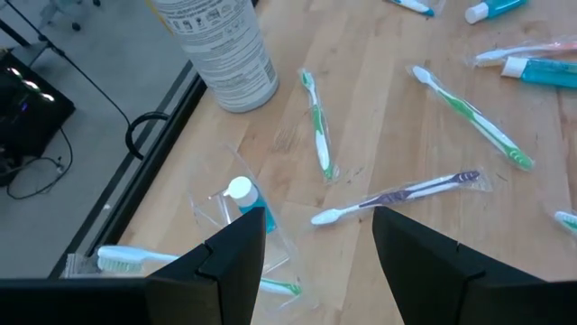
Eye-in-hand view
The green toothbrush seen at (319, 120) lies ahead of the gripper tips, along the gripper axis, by 293 mm.
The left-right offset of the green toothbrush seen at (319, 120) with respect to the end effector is 27 mm right.
